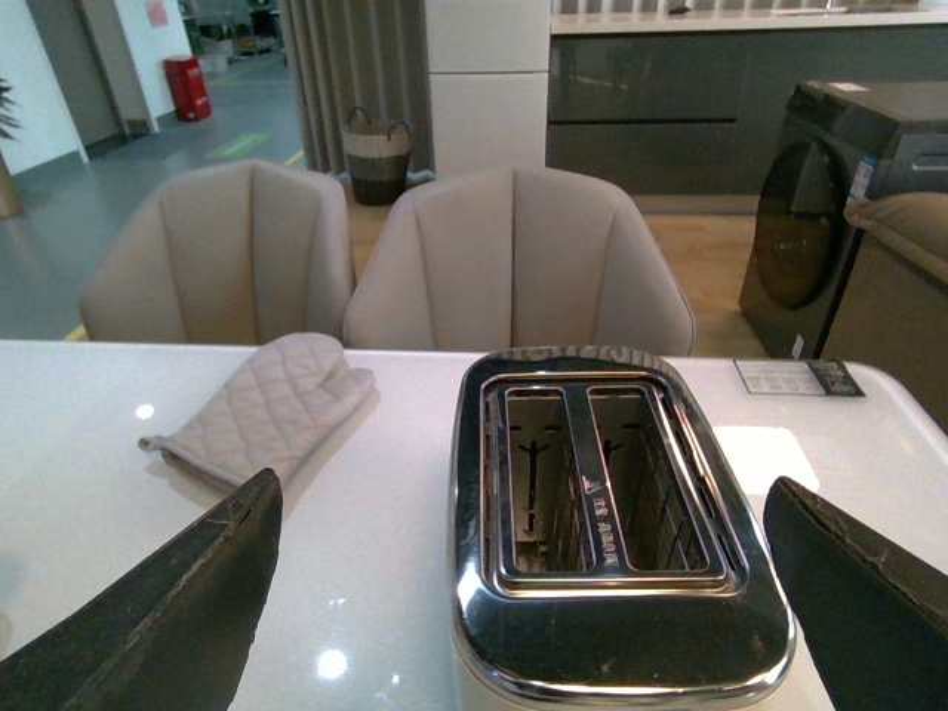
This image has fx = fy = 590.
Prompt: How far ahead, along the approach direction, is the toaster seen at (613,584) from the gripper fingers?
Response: about 0.100 m

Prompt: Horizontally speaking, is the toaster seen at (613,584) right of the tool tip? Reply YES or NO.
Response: YES

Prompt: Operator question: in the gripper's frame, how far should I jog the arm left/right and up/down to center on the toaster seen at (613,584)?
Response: right: 0.054 m, then down: 0.146 m

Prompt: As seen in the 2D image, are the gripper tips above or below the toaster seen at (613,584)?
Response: above

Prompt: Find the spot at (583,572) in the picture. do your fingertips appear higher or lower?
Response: higher

